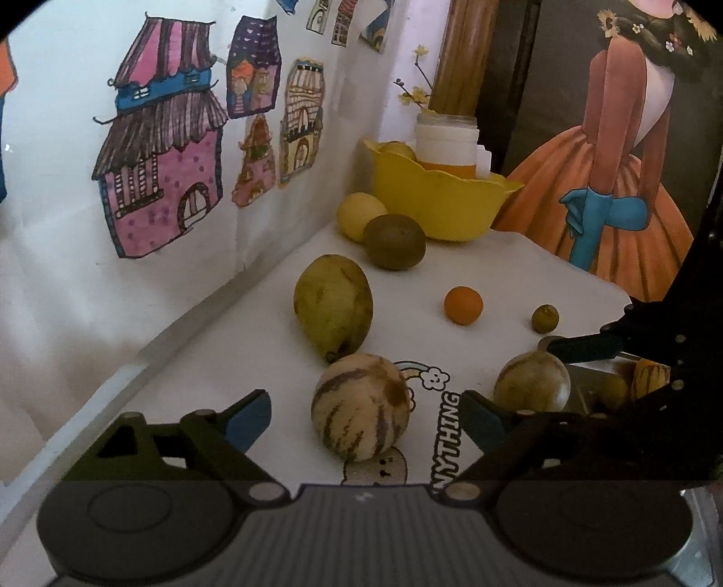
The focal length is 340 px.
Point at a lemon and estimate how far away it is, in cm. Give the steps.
Location: (360, 207)
Edges: (342, 232), (374, 196)
Size in pixels = √((374 − 342)² + (232 − 196)²) = 48 px
Physical size ≈ 5.2 cm
Depth = focal length × physical size ÷ size in pixels = 340 × 5.2 ÷ 48 = 36.8 cm
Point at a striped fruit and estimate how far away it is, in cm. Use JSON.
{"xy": [360, 406], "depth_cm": 13.8}
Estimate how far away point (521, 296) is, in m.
0.342
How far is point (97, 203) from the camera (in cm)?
9.5
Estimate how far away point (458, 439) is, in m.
0.177
